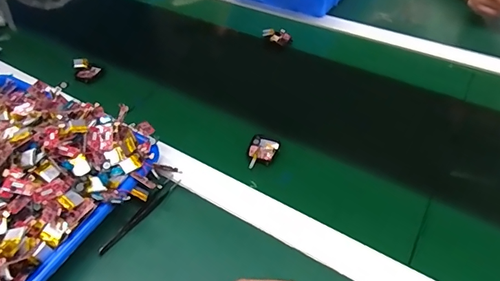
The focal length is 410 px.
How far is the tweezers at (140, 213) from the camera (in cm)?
46.0
